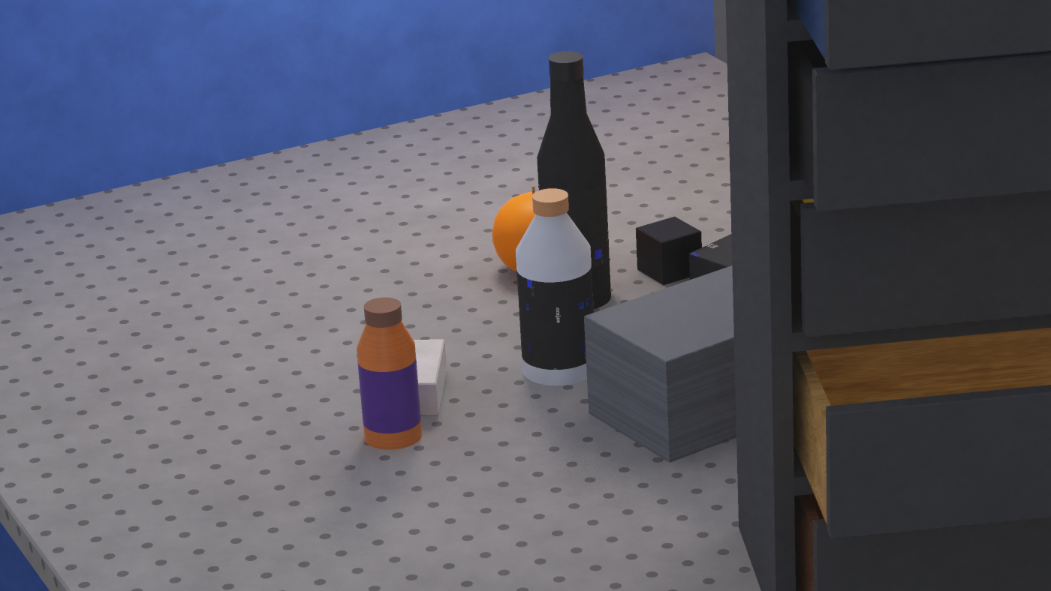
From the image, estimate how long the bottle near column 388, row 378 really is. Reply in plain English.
Maybe 13 cm.
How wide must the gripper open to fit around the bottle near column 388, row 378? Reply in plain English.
Around 5 cm, I'd say.
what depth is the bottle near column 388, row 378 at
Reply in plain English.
Roughly 223 cm.
